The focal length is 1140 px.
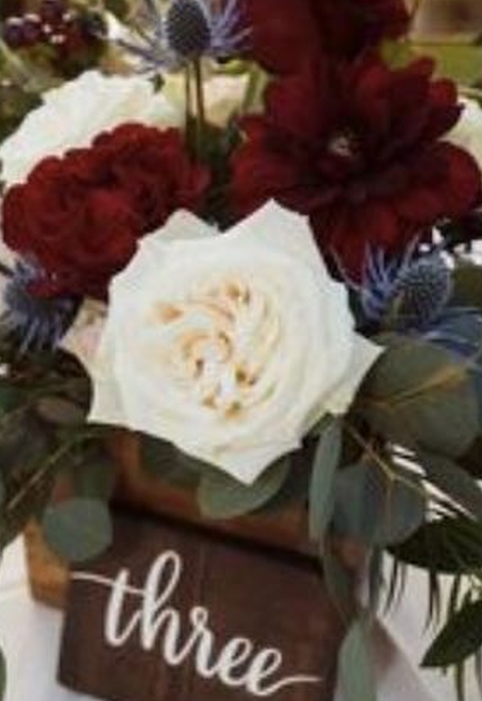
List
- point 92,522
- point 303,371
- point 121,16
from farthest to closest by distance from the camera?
1. point 121,16
2. point 92,522
3. point 303,371

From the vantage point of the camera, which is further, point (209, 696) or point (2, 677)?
point (209, 696)

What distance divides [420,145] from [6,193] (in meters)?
0.17

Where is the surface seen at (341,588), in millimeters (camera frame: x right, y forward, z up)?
(39, 439, -92)

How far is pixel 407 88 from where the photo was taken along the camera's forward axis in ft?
1.49

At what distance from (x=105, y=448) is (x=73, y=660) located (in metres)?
0.13

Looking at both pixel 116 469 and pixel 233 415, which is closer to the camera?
pixel 233 415

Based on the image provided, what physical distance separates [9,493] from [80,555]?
0.05 metres

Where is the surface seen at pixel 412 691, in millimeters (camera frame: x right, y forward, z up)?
(92, 610, -183)

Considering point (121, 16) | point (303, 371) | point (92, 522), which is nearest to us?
point (303, 371)

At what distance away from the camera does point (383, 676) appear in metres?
0.62

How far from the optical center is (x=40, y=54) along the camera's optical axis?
637mm

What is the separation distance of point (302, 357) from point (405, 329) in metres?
0.06

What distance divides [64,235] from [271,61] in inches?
4.9

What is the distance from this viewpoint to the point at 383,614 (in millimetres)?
636

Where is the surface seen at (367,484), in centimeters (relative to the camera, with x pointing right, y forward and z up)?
(5, 44, -5)

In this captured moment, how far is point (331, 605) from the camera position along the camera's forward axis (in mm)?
531

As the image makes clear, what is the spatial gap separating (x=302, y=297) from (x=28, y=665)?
32 cm

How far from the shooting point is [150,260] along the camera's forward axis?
1.42 feet

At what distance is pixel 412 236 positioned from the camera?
0.46 metres

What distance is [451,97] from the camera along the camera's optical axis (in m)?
0.47

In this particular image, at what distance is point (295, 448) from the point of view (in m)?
0.43

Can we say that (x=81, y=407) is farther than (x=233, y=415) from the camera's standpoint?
Yes
